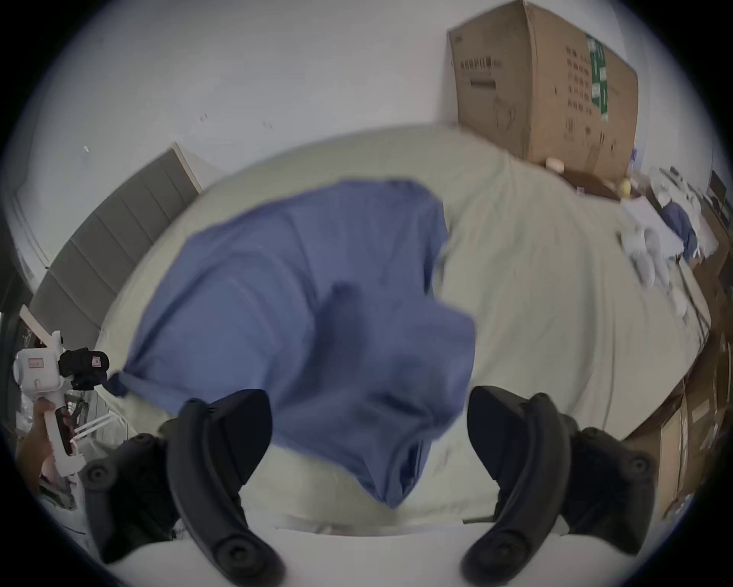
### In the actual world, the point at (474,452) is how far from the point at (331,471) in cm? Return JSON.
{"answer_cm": 12.0}

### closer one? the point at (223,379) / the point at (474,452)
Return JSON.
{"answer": "point at (474,452)"}

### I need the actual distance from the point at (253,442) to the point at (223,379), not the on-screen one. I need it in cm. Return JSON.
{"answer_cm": 19.0}

